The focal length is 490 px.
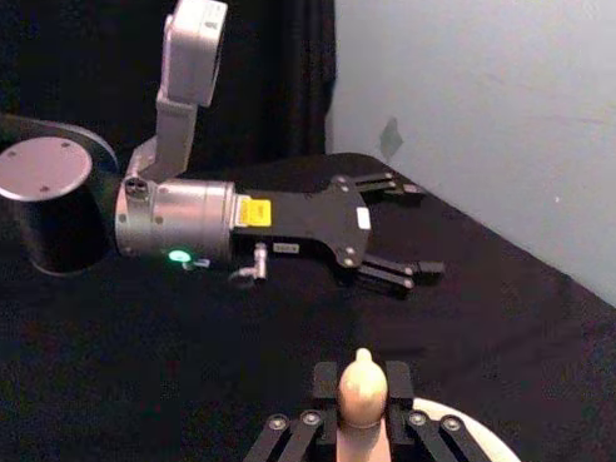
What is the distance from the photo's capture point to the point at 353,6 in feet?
2.706

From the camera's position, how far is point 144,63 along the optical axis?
2.843ft

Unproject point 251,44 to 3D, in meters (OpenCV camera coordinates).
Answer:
(-0.105, -0.347, 0.915)

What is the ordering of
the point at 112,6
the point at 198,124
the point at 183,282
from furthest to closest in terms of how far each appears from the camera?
the point at 198,124, the point at 112,6, the point at 183,282

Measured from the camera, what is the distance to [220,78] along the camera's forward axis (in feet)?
3.020

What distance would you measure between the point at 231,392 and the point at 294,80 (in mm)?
677

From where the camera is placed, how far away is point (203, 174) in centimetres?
79.7

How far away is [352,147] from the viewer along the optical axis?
92.7cm

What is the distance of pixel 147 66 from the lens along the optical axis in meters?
0.871

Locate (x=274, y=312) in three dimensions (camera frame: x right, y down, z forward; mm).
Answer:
(-31, 77, 472)

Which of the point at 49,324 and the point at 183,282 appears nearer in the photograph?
the point at 49,324

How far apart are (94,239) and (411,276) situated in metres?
0.214

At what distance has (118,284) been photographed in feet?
1.663

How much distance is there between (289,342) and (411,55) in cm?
48.2

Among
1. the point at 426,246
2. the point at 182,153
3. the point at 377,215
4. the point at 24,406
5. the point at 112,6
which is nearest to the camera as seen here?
the point at 182,153

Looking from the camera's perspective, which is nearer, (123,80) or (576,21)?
(576,21)

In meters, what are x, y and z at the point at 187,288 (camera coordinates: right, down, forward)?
(-0.121, 0.058, 0.506)

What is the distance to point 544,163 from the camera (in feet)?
1.753

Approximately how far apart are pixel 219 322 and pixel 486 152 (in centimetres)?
39.0

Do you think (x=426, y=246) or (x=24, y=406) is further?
(x=426, y=246)

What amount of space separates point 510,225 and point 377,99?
0.334 m

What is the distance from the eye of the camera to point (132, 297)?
0.488 metres

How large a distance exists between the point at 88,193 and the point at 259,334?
0.645ft
